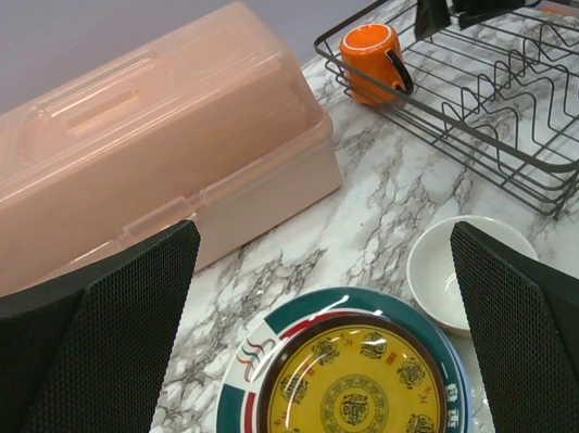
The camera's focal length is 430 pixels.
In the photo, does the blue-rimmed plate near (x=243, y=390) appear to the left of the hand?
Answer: yes
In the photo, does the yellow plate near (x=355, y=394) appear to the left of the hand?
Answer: no
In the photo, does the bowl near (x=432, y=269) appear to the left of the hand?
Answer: no
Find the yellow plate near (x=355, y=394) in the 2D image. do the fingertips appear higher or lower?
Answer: higher
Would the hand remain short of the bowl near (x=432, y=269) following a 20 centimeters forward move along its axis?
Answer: no
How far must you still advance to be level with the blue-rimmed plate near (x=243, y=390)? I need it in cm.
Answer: 1.1 centimeters
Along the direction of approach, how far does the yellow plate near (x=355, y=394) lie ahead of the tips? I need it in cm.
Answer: 0.5 centimeters
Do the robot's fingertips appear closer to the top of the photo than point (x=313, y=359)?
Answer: yes
